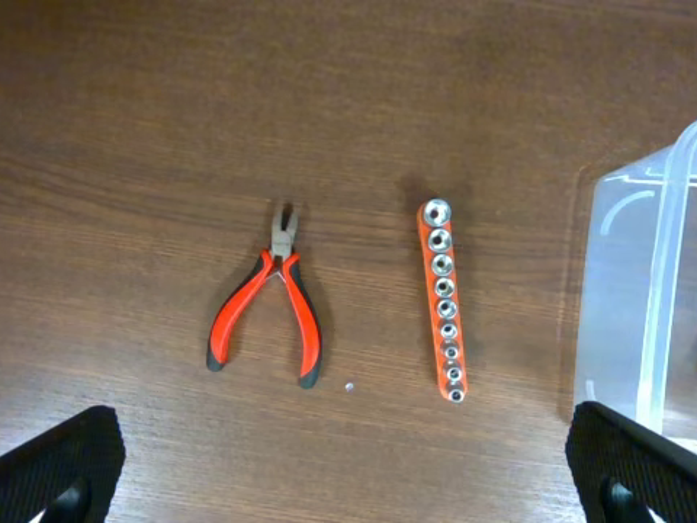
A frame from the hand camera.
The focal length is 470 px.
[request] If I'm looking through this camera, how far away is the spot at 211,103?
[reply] 30 centimetres.
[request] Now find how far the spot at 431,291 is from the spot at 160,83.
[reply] 21 centimetres.
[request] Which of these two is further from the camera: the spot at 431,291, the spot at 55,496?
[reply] The spot at 431,291.
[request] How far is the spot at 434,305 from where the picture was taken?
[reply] 28 centimetres.
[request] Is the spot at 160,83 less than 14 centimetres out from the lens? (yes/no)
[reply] No.
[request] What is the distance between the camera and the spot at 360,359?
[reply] 30 centimetres.
